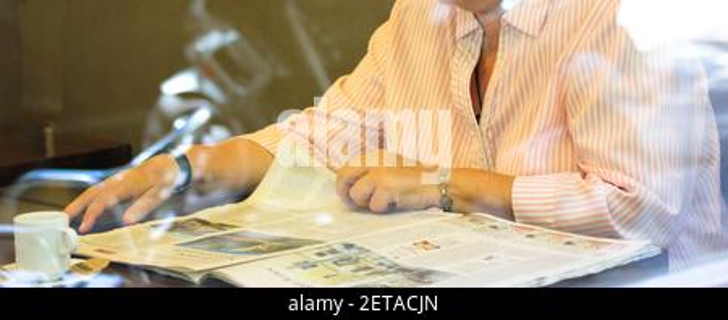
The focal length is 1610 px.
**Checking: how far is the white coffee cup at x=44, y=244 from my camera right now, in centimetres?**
about 151.7 cm

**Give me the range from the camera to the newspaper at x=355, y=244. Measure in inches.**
about 60.9 in

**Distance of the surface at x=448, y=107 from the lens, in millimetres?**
about 1702 mm

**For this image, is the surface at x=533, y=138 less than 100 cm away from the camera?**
no

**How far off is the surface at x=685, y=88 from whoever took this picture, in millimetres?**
about 1597 mm

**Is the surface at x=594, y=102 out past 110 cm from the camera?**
yes

